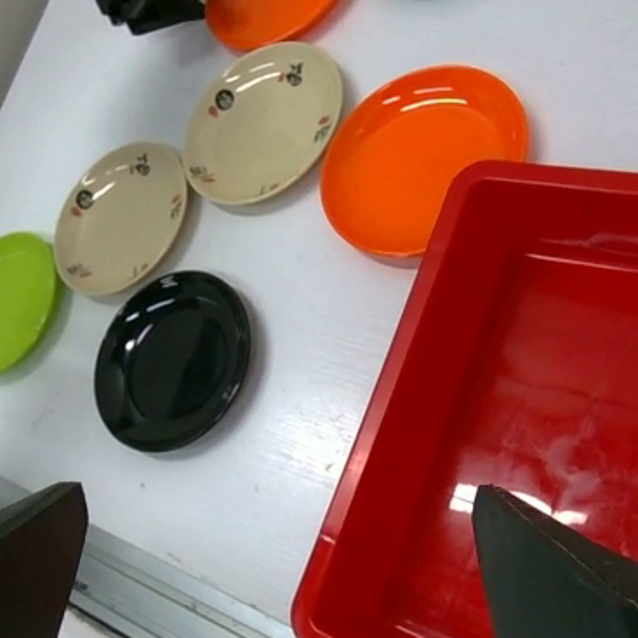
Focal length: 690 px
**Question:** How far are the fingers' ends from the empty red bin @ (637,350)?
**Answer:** Around 32.1 cm.

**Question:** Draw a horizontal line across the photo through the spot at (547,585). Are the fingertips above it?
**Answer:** Yes.

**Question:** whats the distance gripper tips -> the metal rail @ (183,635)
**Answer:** Around 37.9 cm.

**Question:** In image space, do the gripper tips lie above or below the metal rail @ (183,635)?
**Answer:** Above.

